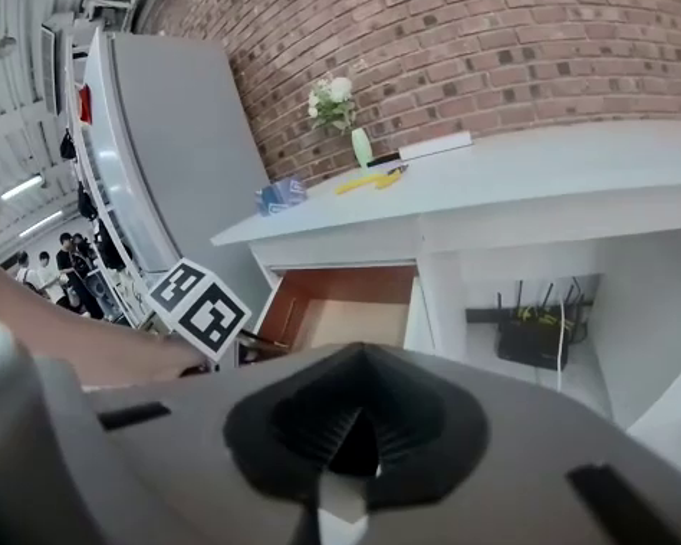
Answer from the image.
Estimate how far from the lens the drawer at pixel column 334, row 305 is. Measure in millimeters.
466 mm

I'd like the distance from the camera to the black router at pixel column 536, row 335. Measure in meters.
0.581 m

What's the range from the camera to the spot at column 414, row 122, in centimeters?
56.1 cm

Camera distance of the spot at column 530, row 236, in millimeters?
171 mm

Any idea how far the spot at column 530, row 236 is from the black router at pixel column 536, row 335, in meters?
0.689 m

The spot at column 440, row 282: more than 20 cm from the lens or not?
yes

